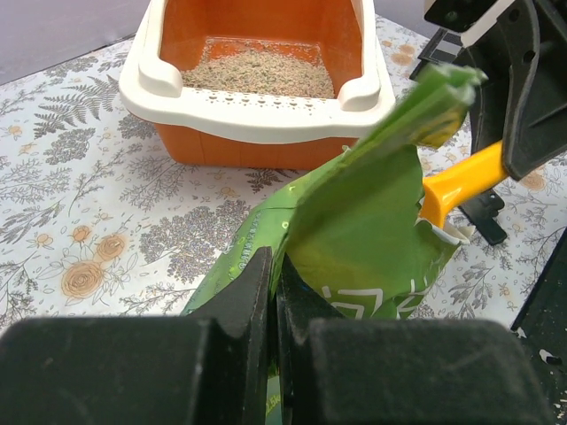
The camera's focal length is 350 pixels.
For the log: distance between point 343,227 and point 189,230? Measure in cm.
roughly 26.8cm

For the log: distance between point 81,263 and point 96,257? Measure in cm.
roughly 1.5cm

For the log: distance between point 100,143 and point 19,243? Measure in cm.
roughly 15.9cm

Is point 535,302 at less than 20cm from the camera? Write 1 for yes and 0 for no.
0

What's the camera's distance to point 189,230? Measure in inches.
Somewhere near 15.1in.

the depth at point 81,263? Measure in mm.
Point 81,263 sits about 353mm away.

